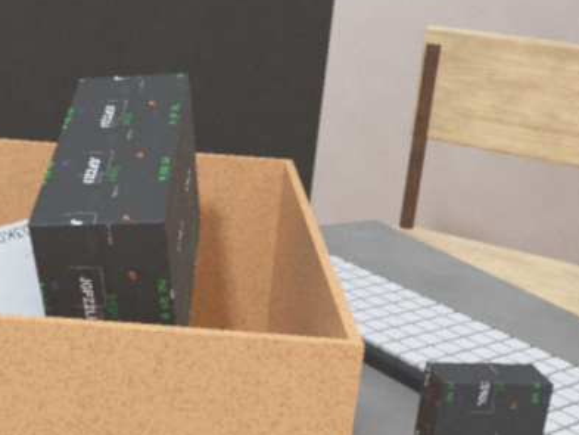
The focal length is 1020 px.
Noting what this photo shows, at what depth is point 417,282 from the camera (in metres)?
0.999

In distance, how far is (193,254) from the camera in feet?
1.900

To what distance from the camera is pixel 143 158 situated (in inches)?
19.57

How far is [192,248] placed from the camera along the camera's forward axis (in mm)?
571

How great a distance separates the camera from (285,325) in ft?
2.048

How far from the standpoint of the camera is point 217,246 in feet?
2.318
